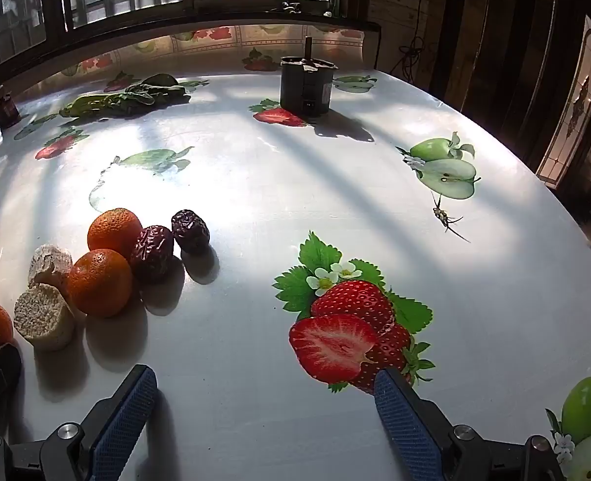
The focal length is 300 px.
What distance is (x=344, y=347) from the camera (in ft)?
0.409

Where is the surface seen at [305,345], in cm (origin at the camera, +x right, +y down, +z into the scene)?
(0.5, 4.4, 12.4)

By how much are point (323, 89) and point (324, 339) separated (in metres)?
0.277

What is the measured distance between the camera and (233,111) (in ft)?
1.030

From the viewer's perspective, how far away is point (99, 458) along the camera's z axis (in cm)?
5.0

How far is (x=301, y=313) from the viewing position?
0.135 meters

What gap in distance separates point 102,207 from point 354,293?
17.7 cm

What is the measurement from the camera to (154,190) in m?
0.197

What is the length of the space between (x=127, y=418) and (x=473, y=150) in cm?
32.1

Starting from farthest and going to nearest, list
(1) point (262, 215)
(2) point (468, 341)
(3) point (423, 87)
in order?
(3) point (423, 87) → (1) point (262, 215) → (2) point (468, 341)

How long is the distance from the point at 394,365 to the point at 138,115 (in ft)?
1.202

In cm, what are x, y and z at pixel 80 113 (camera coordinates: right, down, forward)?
(-29.5, -19.6, 32.2)

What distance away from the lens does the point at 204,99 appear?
1.137 feet

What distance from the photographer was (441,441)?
62 mm

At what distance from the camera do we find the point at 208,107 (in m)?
0.323

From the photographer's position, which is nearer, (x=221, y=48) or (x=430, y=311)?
(x=430, y=311)

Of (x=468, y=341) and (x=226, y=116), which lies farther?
(x=226, y=116)

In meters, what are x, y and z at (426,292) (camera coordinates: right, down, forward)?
(0.072, 0.026, 0.152)

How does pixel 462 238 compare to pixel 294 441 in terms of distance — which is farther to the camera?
pixel 462 238

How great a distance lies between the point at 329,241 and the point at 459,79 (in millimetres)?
1222

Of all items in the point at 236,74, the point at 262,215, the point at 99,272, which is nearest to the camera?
the point at 99,272

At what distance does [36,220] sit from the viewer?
16.9cm

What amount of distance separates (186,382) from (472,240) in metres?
0.198
